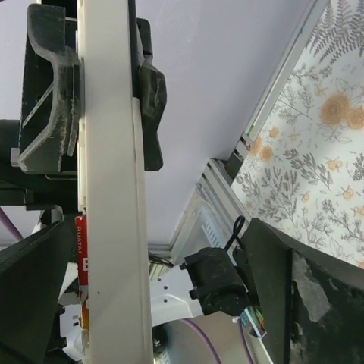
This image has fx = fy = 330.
the red battery located at column 80, row 245 camera depth: 12 centimetres.
L/R offset to the red battery located at column 80, row 245: Left: 3 centimetres.
